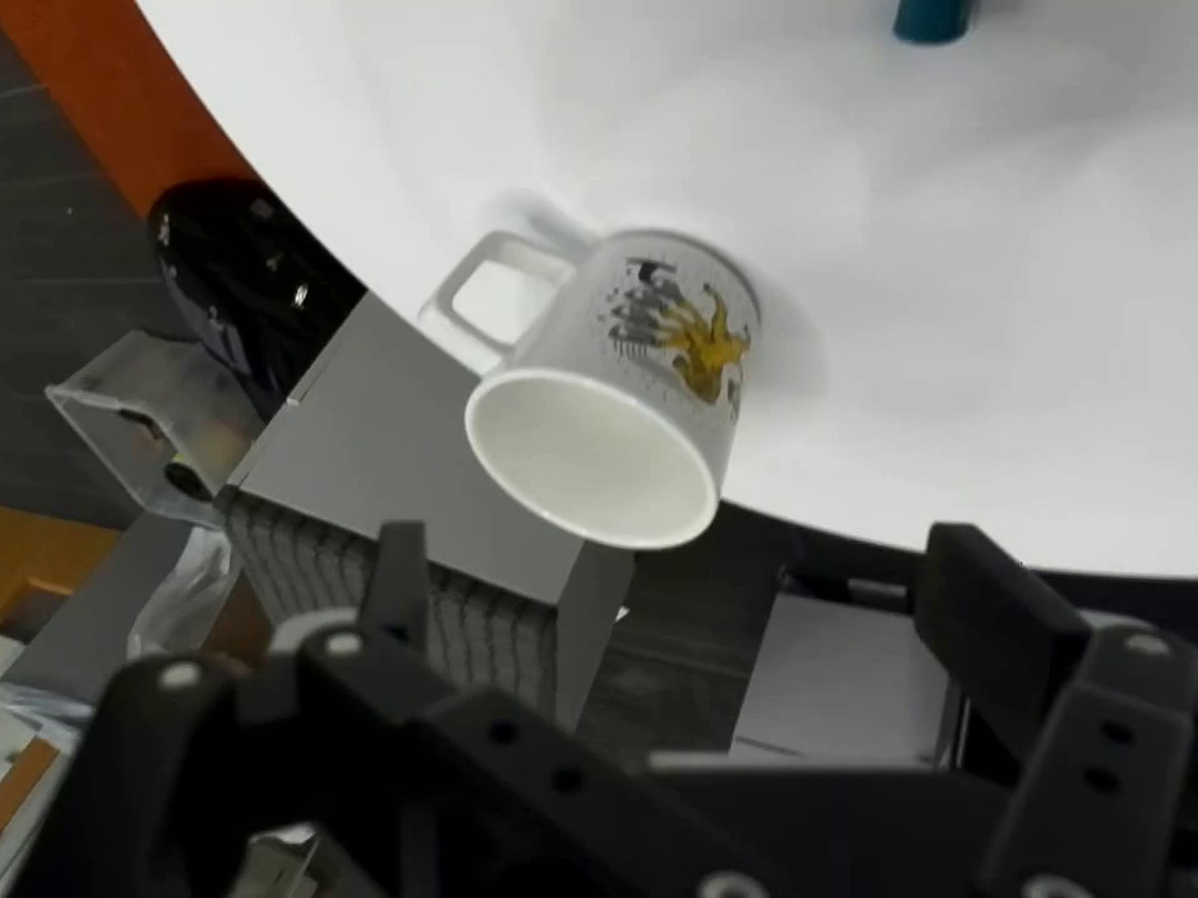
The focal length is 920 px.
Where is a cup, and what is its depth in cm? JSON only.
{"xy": [593, 415], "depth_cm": 34.0}
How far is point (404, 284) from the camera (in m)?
0.428
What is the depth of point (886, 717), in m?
1.550
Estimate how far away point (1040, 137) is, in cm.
26.0
